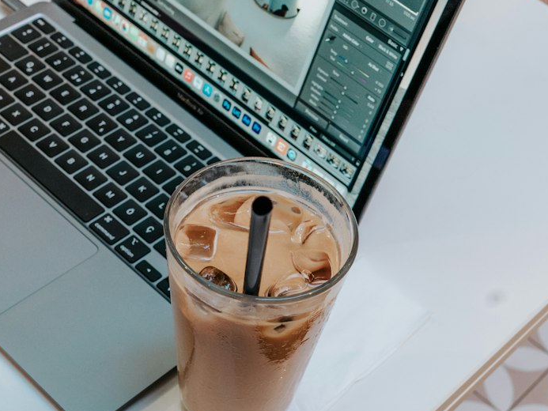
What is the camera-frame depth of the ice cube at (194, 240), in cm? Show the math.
Opposite edges: (176, 241), (215, 241)
Actual span across the line of sight ≈ 2.4 cm
Apparent span = 215 - 176 = 39 px
Focal length ≈ 870 px
Depth = focal length · actual span / apparent span = 870 · 2.4 / 39 = 53.5 cm
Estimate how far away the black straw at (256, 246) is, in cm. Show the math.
Opposite edges: (264, 196), (248, 295)
Actual span across the line of sight ≈ 5.4 cm
Apparent span = √((264 - 248)² + (295 - 196)²) = 100 px
Depth = focal length · actual span / apparent span = 870 · 5.4 / 100 = 47.0 cm
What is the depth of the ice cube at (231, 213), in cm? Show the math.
Opposite edges: (208, 213), (250, 213)
Actual span across the line of sight ≈ 2.7 cm
Apparent span = 250 - 208 = 42 px
Depth = focal length · actual span / apparent span = 870 · 2.7 / 42 = 55.9 cm
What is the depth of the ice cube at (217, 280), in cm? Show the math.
Opposite edges: (200, 270), (236, 290)
Actual span across the line of sight ≈ 2.6 cm
Apparent span = √((236 - 200)² + (290 - 270)²) = 41 px
Depth = focal length · actual span / apparent span = 870 · 2.6 / 41 = 55.2 cm
